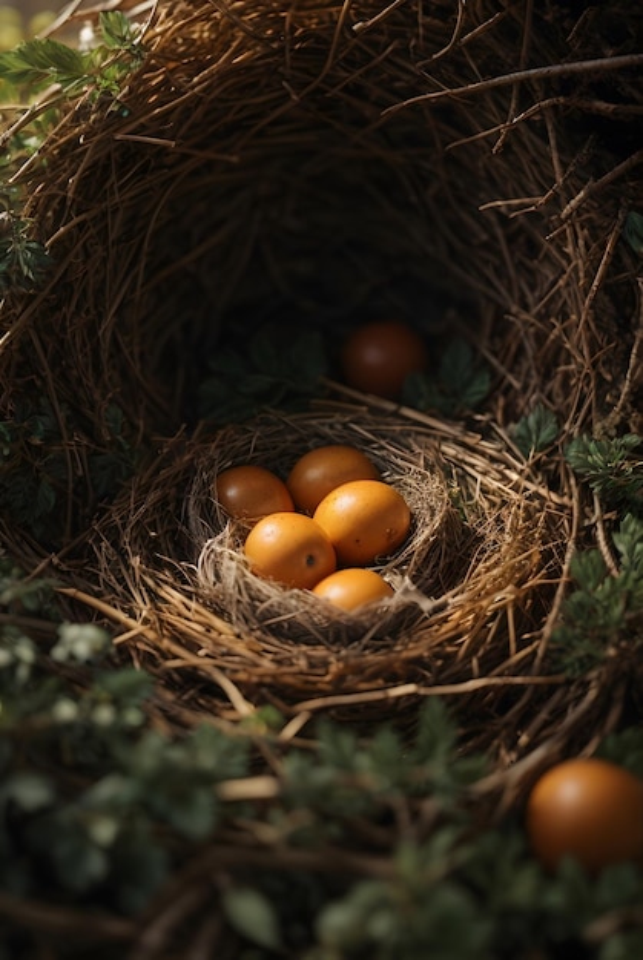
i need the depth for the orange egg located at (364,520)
about 46.8 centimetres
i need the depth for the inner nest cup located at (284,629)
about 45.0 centimetres
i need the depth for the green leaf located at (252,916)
about 35.0 centimetres
